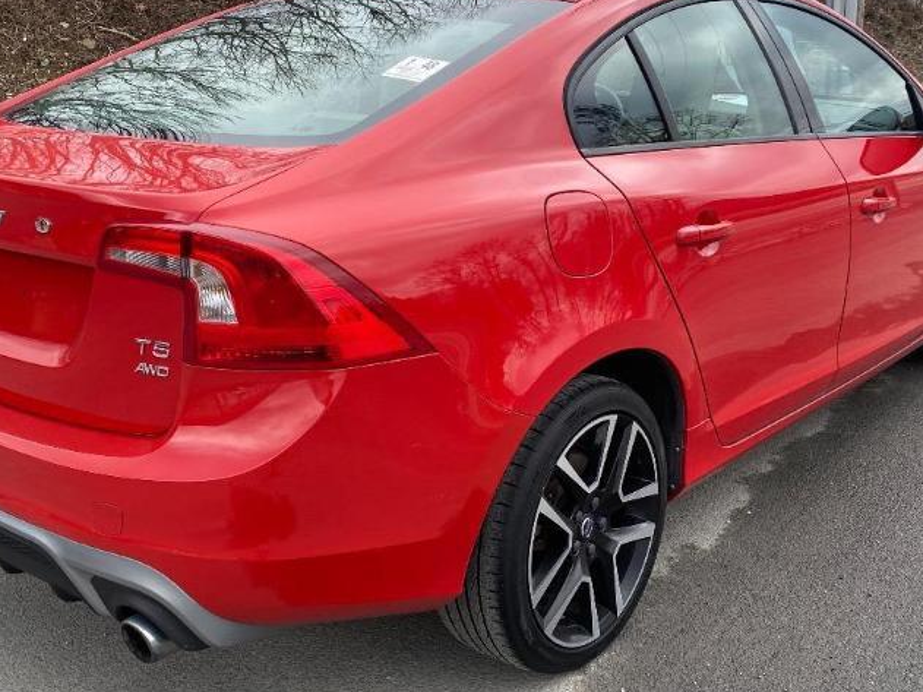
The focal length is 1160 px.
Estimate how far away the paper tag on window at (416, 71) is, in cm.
264.5
